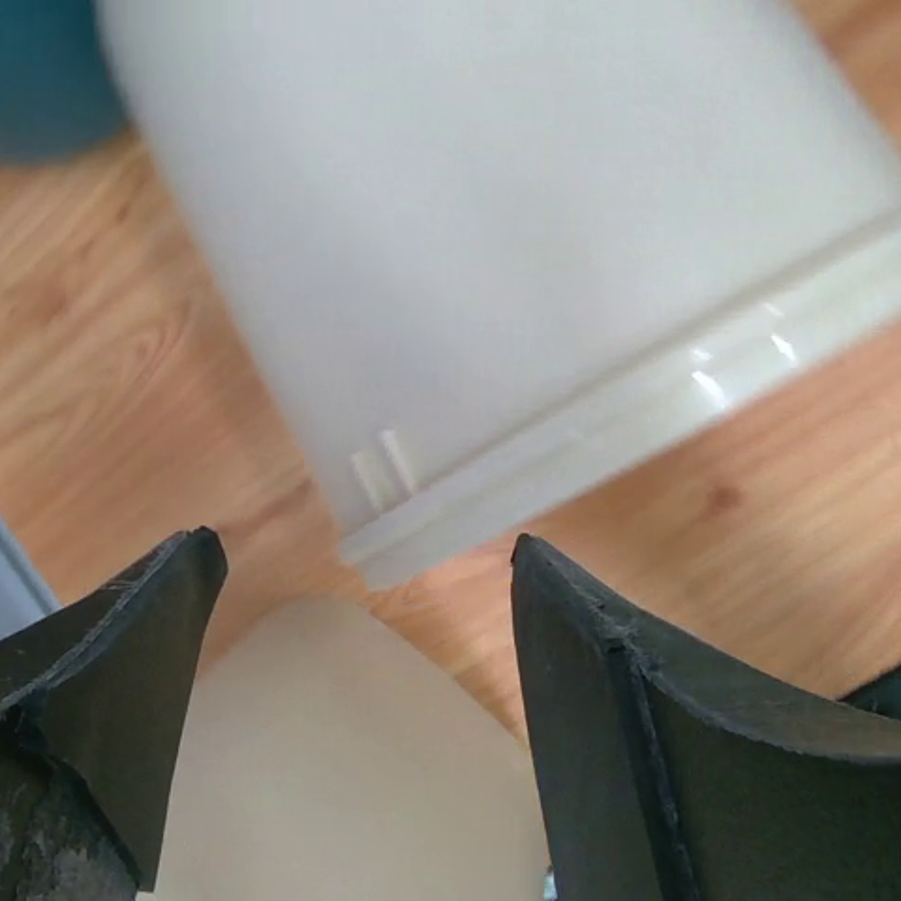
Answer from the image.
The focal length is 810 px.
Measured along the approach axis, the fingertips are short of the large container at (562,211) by ninety-four millimetres.
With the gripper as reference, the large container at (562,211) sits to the right.
